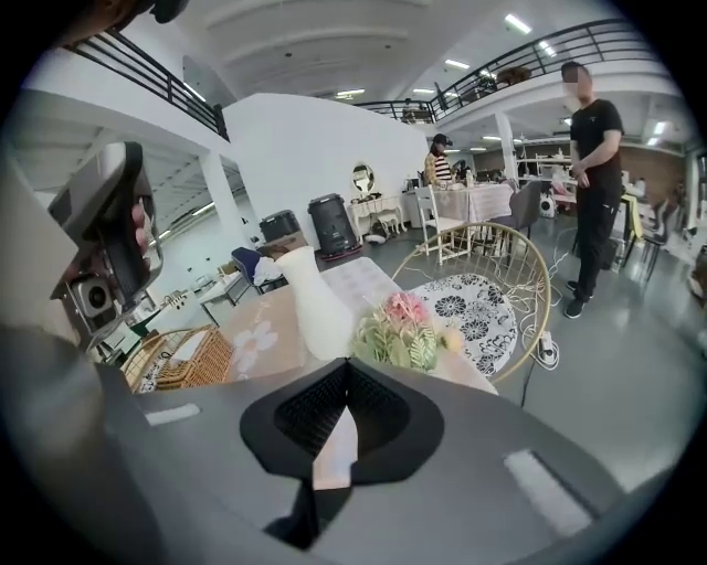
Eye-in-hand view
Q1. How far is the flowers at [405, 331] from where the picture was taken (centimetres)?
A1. 20.1 cm

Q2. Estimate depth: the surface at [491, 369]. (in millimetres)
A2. 283 mm

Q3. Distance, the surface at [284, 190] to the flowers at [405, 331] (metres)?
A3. 3.419 m

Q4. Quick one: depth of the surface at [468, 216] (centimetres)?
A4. 139.9 cm

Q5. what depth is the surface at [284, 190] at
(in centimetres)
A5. 283.9 cm

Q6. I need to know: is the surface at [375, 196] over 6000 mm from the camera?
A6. No

